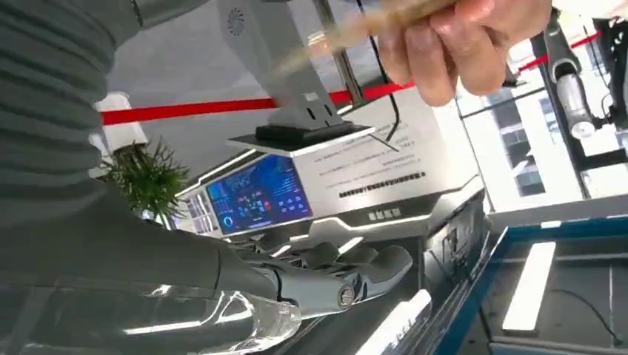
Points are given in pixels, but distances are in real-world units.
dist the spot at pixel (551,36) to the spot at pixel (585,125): 0.4m
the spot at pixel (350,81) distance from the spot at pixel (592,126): 1.1m
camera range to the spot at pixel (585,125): 1.5m
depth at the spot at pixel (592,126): 1.4m
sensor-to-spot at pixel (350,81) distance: 1.4m
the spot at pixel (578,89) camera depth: 1.5m
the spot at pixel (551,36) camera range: 1.5m
